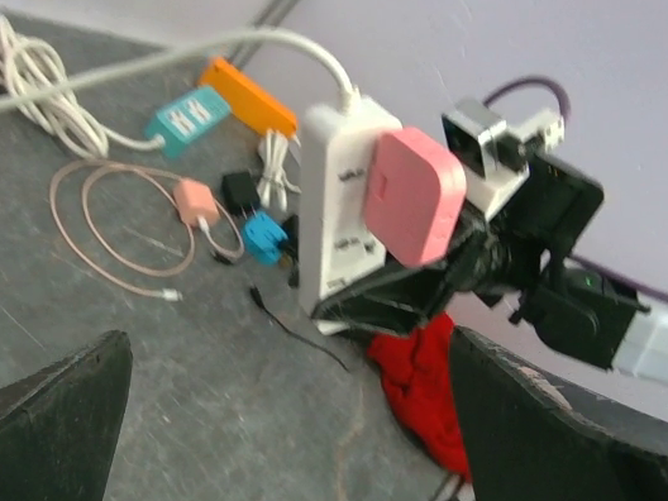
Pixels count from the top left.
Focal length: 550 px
Operator: Should a stitched panorama frame go on the left or right edge to reveal more space on the side of the gripper opposite the pink square plug?
Robot: left
Operator: Sweeping left in the camera image, does the gripper travel toward or away from the pink square plug?
Robot: away from
